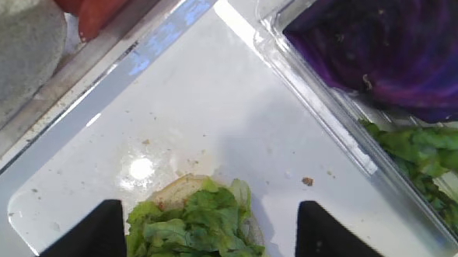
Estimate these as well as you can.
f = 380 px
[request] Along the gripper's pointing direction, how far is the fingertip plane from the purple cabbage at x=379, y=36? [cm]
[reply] To be level with the purple cabbage at x=379, y=36, the gripper must still advance 11.5 centimeters.
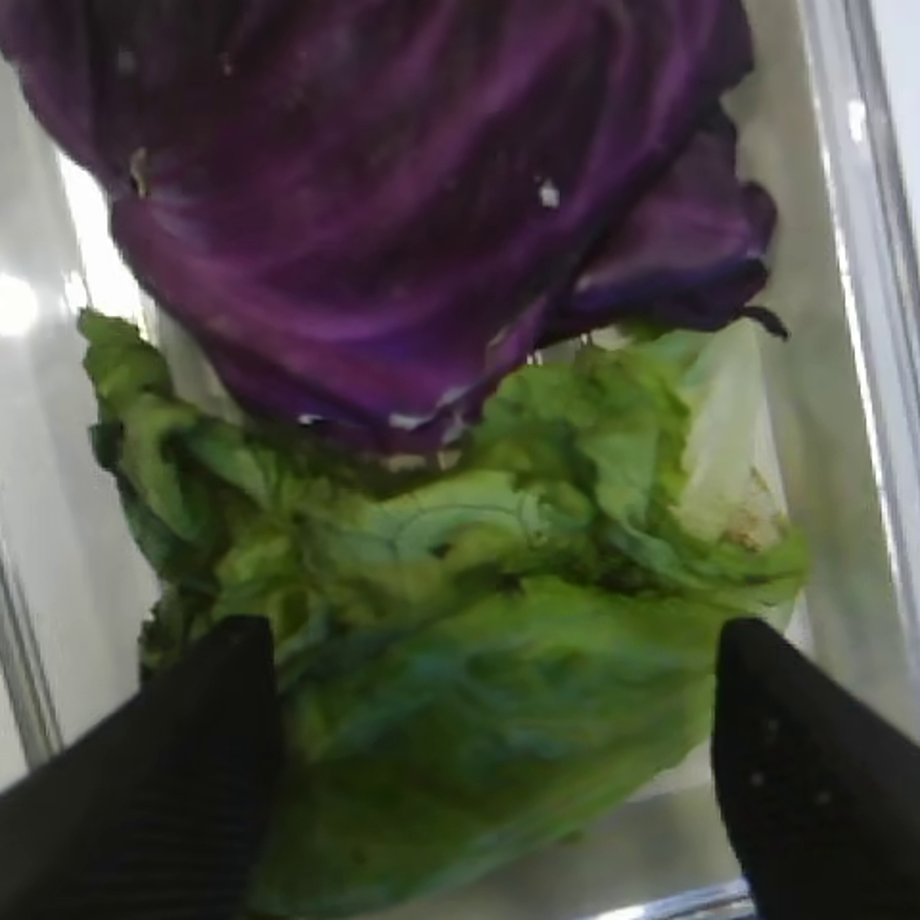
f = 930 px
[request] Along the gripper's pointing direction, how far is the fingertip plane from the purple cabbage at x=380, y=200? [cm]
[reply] To be level with the purple cabbage at x=380, y=200, the gripper must still advance 3.7 centimeters.
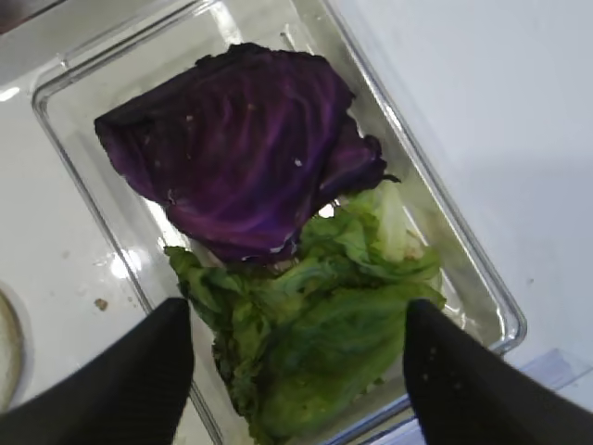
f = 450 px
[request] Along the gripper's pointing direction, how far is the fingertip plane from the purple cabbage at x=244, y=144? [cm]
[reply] To be level with the purple cabbage at x=244, y=144, the gripper must still advance 9.5 centimeters.
